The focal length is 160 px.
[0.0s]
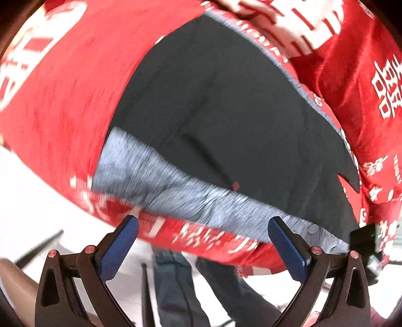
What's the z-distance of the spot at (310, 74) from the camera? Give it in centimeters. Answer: 29.6 cm
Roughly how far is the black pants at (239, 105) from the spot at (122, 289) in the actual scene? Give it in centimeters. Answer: 79.2 cm
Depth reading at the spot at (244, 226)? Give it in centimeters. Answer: 15.8 cm
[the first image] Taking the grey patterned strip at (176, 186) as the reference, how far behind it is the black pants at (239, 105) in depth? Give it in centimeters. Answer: 2.3 cm
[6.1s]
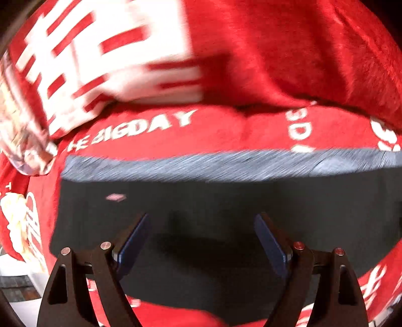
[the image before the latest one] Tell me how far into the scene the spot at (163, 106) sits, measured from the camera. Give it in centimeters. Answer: 12.2 cm
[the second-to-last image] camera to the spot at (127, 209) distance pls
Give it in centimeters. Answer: 12.9 cm
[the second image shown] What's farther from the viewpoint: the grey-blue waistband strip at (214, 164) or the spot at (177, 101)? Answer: the spot at (177, 101)
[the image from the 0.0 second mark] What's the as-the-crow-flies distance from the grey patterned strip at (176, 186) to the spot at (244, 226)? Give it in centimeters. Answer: 8.9 cm
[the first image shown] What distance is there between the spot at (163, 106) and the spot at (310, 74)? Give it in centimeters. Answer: 44.4 cm
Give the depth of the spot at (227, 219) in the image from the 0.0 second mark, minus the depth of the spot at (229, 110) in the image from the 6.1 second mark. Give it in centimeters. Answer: -8.1 cm
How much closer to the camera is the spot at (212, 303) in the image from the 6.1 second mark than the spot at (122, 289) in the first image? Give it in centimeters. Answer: 35.3 cm
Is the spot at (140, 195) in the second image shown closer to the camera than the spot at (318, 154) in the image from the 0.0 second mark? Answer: yes
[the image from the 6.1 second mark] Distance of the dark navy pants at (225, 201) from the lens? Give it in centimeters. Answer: 17.3 cm
